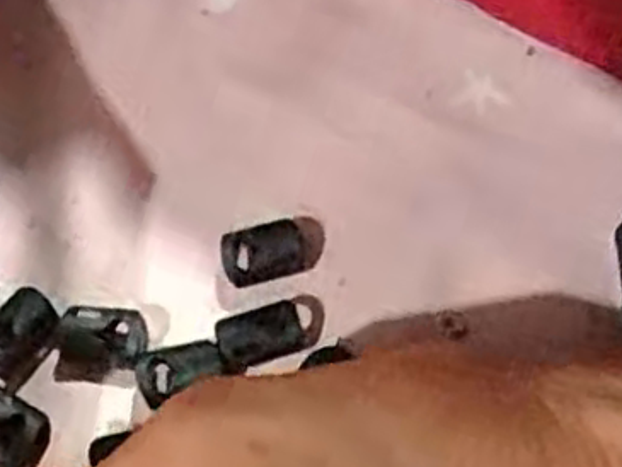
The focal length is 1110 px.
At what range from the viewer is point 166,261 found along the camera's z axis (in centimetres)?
27.2

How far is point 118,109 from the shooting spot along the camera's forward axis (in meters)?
0.29

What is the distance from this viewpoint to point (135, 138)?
286 mm

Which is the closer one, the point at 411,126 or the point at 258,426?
the point at 258,426

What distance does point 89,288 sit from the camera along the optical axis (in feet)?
0.88

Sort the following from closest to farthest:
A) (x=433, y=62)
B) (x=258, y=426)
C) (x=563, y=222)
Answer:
(x=258, y=426), (x=563, y=222), (x=433, y=62)

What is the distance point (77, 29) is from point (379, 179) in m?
0.09

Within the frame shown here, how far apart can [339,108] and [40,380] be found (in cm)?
10.5

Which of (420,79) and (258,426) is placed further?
(420,79)

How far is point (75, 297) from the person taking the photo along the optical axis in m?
0.27

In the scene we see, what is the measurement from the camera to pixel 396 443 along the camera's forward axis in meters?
0.17

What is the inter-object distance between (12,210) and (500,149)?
0.410ft

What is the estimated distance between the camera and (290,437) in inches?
6.81

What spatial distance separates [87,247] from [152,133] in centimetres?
3.6

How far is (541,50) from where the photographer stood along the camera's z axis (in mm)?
295

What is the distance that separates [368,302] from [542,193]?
52mm

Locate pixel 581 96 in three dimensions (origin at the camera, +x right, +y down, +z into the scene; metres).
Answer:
(0.070, -0.035, 0.288)

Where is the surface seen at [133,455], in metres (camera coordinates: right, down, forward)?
(-0.030, 0.038, 0.186)

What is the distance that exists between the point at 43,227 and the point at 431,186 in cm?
9.8

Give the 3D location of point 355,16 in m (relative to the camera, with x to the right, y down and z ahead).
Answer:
(0.012, -0.060, 0.307)

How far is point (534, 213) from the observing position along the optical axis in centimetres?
27.4

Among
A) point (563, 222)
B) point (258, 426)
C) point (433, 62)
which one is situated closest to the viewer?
point (258, 426)

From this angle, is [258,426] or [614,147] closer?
[258,426]
